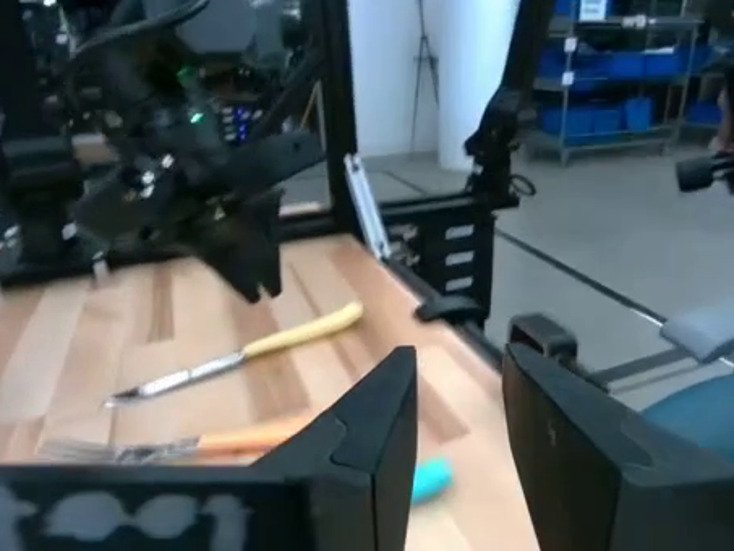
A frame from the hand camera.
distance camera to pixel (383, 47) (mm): 4620
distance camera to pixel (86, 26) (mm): 352
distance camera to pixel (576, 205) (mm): 3751
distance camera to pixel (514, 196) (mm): 811
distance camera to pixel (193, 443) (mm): 358
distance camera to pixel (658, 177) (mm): 4375
